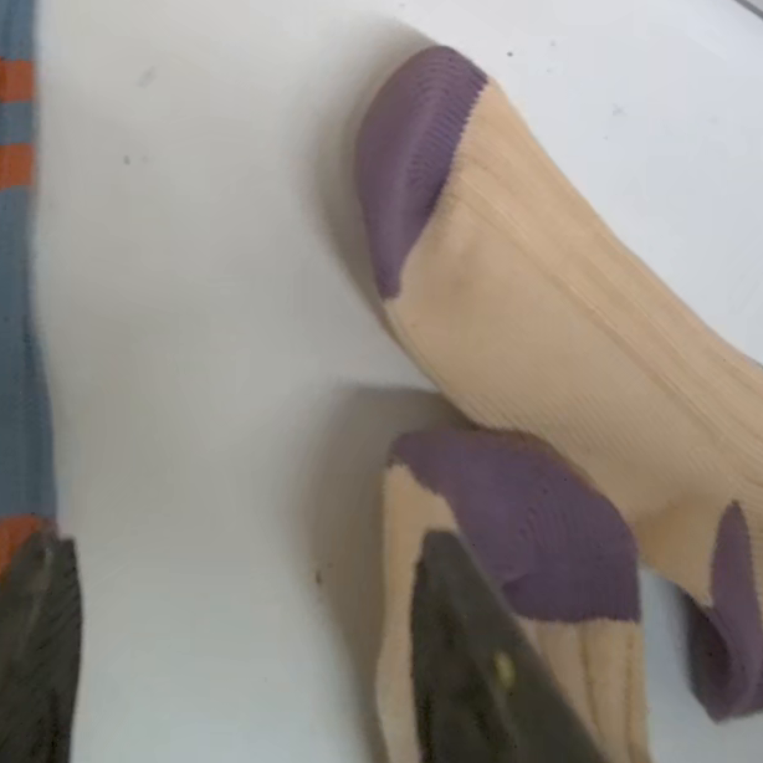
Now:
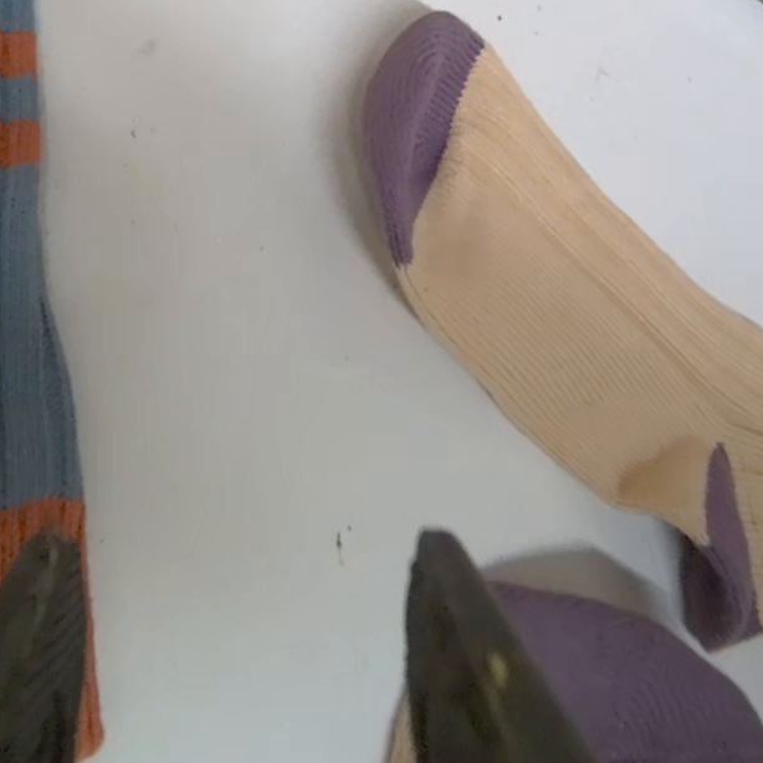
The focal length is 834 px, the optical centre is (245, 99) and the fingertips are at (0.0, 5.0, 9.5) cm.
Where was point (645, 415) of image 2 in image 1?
[650, 466]
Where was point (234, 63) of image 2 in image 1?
[231, 94]
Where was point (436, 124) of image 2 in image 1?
[434, 159]
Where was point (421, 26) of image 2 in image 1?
[420, 60]
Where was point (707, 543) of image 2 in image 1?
[711, 605]
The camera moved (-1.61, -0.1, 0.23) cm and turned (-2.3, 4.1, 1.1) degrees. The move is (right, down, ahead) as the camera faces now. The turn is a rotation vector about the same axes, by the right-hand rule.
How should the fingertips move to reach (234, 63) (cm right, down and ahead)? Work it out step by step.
Match in image 1: (231, 94)
Lens distortion: small
Without the rotation = (231, 94) rotated by (2.3, -4.1, -1.1) degrees = (171, 61)
Disparity in x = 171 - 234 = -63 px
Pixels from centre = 171 - 245 = -74 px
Depth = (focal length * move right - pixels from centre * move ahead) / disparity = (834 * (-1.61) - (-74) * 0.23) / (-63) = (-1342.74 - (-17.02)) / (-63) = -1325.72 / (-63) = 21.0 cm
Right of the camera = (x - centre x) * depth / focal length = (234 - 245) * 21.0 / 834 = -0.3 cm
Down from the camera = (y - centre y) * depth / focal length = (63 - 99) * 21.0 / 834 = -0.9 cm
Offset = (right, down, depth) - fingertips = (-0.3, -0.9, 21.0) - (0.0, 5.0, 9.5) = (-0.3, -5.9, 11.5) cm
Would closing now pinch that exact spot? no
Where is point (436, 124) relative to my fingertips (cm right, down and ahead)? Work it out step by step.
Match in image 1: (434, 159)
Lens distortion: small
Without the rotation = (434, 159) rotated by (2.3, -4.1, -1.1) degrees = (373, 122)
Disparity in x = 373 - 436 = -63 px
Pixels from centre = 373 - 245 = 128 px
Depth = (focal length * move right - pixels from centre * move ahead) / disparity = (834 * (-1.61) - 128 * 0.23) / (-63) = (-1342.74 - 29.44) / (-63) = -1372.18 / (-63) = 21.8 cm
Right of the camera = (x - centre x) * depth / focal length = (436 - 245) * 21.8 / 834 = 5.0 cm
Down from the camera = (y - centre y) * depth / focal length = (124 - 99) * 21.8 / 834 = 0.7 cm
Offset = (right, down, depth) - fingertips = (5.0, 0.7, 21.8) - (0.0, 5.0, 9.5) = (5.0, -4.3, 12.3) cm
Would closing now pinch that exact spot? no
